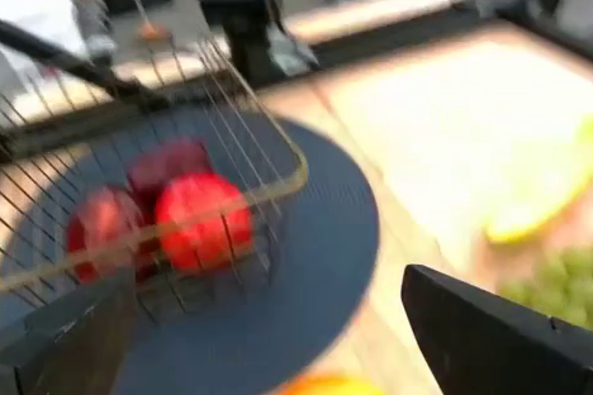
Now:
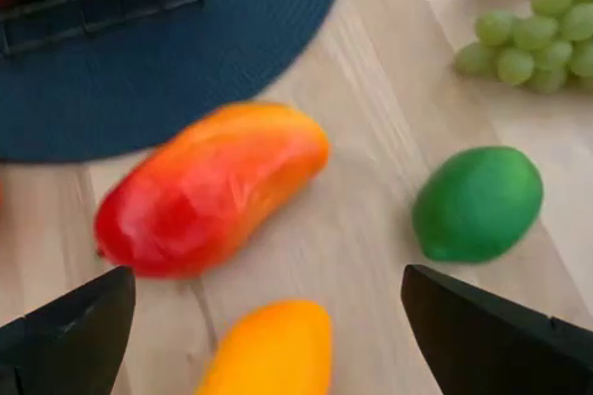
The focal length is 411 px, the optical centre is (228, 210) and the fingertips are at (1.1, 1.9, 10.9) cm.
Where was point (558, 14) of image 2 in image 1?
[561, 285]
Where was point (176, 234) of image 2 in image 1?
out of view
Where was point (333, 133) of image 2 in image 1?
[394, 387]
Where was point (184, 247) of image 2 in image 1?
out of view
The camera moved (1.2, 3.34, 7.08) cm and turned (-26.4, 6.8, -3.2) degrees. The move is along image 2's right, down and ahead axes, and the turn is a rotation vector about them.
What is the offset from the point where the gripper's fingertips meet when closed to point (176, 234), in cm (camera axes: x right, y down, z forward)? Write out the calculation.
Same point in image 1: out of view, so can't triangulate
Depth ≈ 17.5 cm
Right of the camera = (x - centre x) * depth / focal length = (176 - 228) * 17.5 / 411 = -2.2 cm
Down from the camera = (y - centre y) * depth / focal length = (234 - 210) * 17.5 / 411 = 1.0 cm
From the fingertips = (right, down, depth) - fingertips = (-2.2, 1.0, 17.5) - (1.1, 1.9, 10.9) = (-3.3, -0.9, 6.6) cm
If I closed now, would that point be between the fingertips? no
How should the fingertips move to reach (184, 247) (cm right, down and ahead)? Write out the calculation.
Same point in image 1: out of view, so can't triangulate
Depth ≈ 17.7 cm
Right of the camera = (x - centre x) * depth / focal length = (184 - 228) * 17.7 / 411 = -1.9 cm
Down from the camera = (y - centre y) * depth / focal length = (247 - 210) * 17.7 / 411 = 1.6 cm
From the fingertips = (right, down, depth) - fingertips = (-1.9, 1.6, 17.7) - (1.1, 1.9, 10.9) = (-3.0, -0.3, 6.8) cm
If I closed now, would that point be between the fingertips? no
